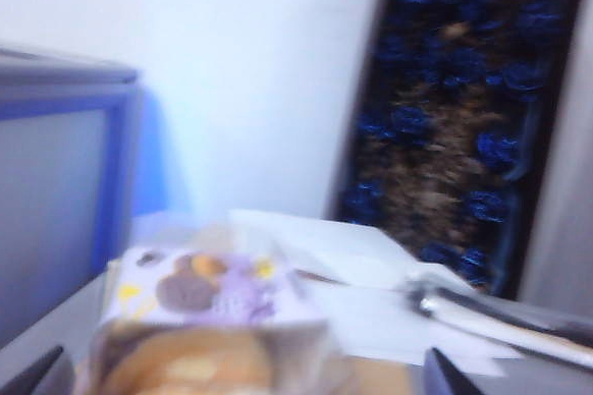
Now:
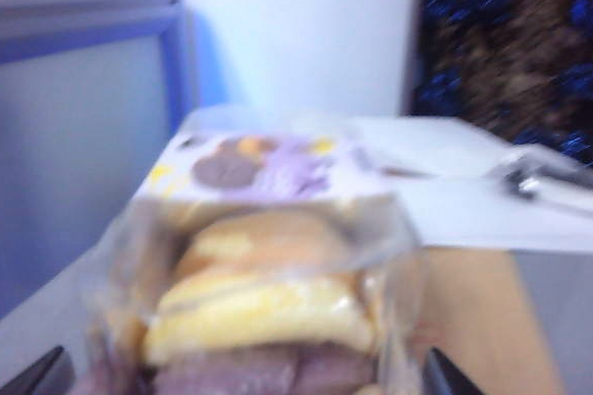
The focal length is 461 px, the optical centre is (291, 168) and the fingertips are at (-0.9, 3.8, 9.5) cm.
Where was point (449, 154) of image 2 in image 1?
[365, 263]
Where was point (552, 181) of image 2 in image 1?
[447, 303]
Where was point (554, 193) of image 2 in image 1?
[448, 314]
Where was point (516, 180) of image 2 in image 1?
[417, 298]
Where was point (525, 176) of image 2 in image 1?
[425, 295]
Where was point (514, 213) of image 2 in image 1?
[414, 328]
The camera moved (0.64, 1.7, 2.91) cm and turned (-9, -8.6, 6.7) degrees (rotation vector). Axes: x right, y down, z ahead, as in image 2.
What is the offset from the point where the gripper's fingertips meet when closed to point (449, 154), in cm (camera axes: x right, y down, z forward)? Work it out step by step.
Match in image 1: (365, 263)
Lens distortion: small
With the camera's turn undone = (365, 263) rotated by (9, 8.6, -6.7) degrees = (443, 178)
Parallax in y = 178 - 154 = 24 px
Pixels from centre = 178 - 168 = 10 px
Depth = (focal length * move down - pixels from centre * move ahead) / parallax = (461 * 1.7 - 10 * 2.91) / 24 = (783.7 - 29.1) / 24 = 754.6 / 24 = 31.4 cm
Right of the camera = (x - centre x) * depth / focal length = (449 - 291) * 31.4 / 461 = 10.8 cm
Down from the camera = (y - centre y) * depth / focal length = (154 - 168) * 31.4 / 461 = -1.0 cm
From the fingertips = (right, down, depth) - fingertips = (10.8, -1.0, 31.4) - (-0.9, 3.8, 9.5) = (11.7, -4.8, 21.9) cm
Between the fingers? no
